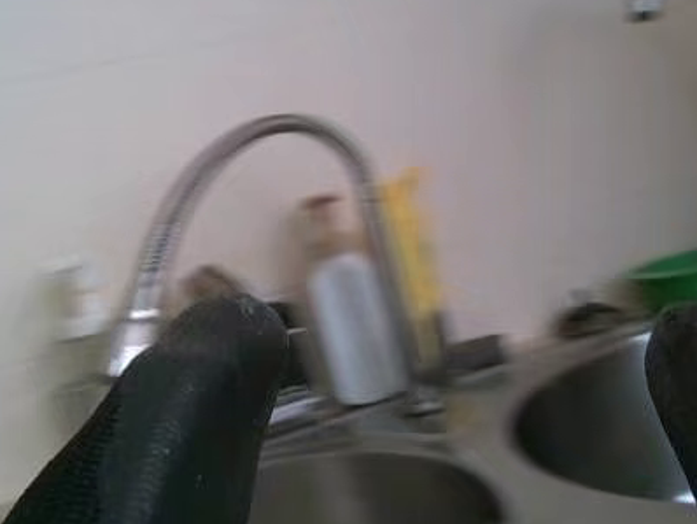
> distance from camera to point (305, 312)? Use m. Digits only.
0.661
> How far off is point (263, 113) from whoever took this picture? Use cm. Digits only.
67.6
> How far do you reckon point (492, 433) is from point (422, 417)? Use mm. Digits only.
84
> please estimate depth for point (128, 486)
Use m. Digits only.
0.062
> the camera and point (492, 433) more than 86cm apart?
no
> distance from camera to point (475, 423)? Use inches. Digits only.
20.9
